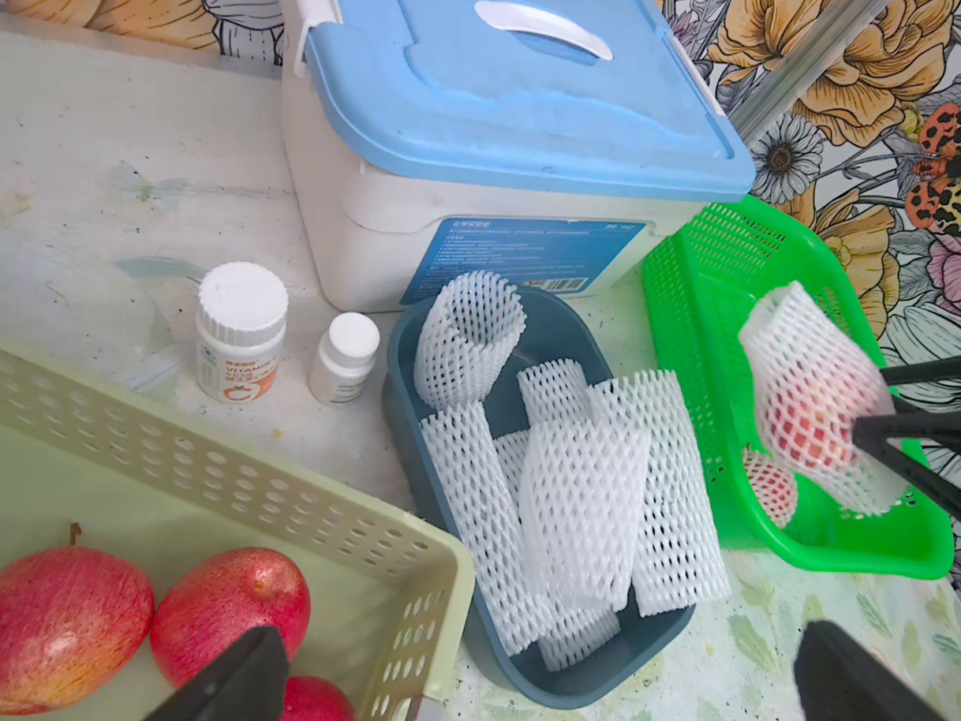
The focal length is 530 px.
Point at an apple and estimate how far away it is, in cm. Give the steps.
Location: (51, 626)
Edges: (32, 554), (67, 704)
Apparent size = sqrt((67 - 32)^2 + (704 - 554)^2) = 154 px
Actual size ≈ 5.7 cm
Depth = focal length * actual size / apparent size = 530 * 5.7 / 154 = 19.6 cm
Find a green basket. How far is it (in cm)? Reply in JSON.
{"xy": [745, 248], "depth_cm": 63.0}
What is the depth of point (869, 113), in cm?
71.2
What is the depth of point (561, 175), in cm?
29.9
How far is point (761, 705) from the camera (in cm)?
40.6
